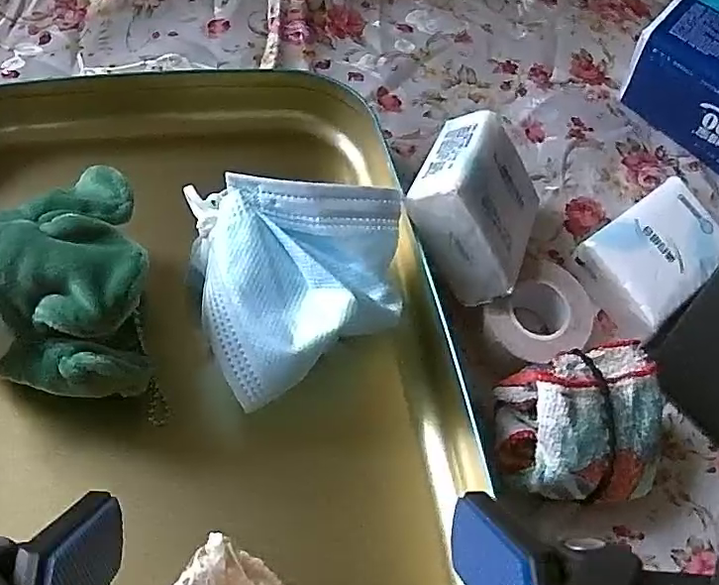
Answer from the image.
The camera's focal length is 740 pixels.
The real-world distance between pixel (193,161) and pixel (700,80) is approximately 26.1 cm.
Pixel (412,43) is farther from the camera than pixel (193,161) by 6.9 cm.
The camera sees pixel (523,82) at a depth of 39.4 cm.
The range from the camera to pixel (176,248) is 30.2 cm.
The distance of pixel (108,37) from pixel (176,248) is about 15.1 cm.
